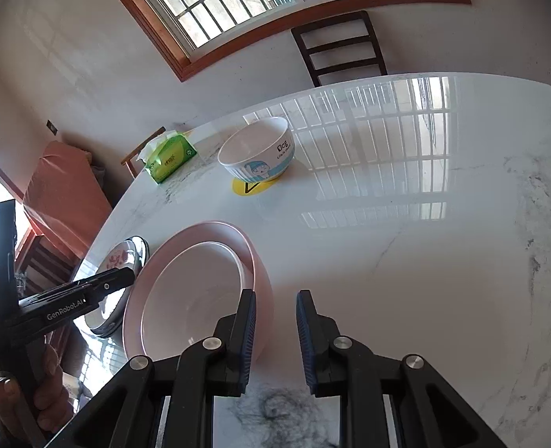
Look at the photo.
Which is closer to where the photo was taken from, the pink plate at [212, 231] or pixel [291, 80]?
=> The pink plate at [212, 231]
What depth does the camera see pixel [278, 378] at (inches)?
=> 6.6 inches
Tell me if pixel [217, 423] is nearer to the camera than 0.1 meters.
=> No
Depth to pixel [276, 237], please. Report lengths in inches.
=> 10.6 inches
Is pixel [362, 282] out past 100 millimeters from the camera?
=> Yes
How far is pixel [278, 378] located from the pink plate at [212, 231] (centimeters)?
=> 13.4 centimeters
